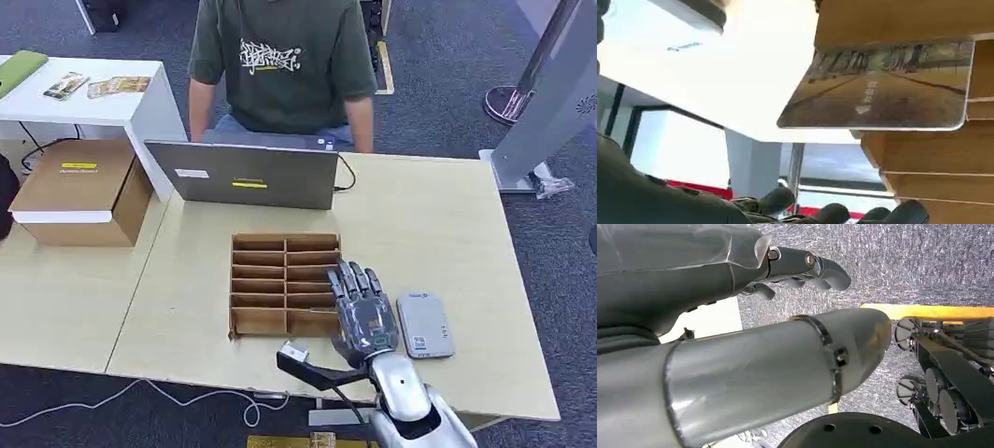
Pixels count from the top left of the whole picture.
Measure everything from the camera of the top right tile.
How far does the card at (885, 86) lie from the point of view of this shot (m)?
Approx. 0.10 meters

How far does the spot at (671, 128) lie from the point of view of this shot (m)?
Approx. 3.55 meters

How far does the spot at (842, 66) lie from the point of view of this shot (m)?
Approx. 0.12 meters

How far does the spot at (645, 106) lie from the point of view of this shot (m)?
Approx. 3.70 meters

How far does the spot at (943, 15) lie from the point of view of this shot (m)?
Approx. 0.11 meters

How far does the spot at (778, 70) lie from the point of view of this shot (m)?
Approx. 0.38 meters

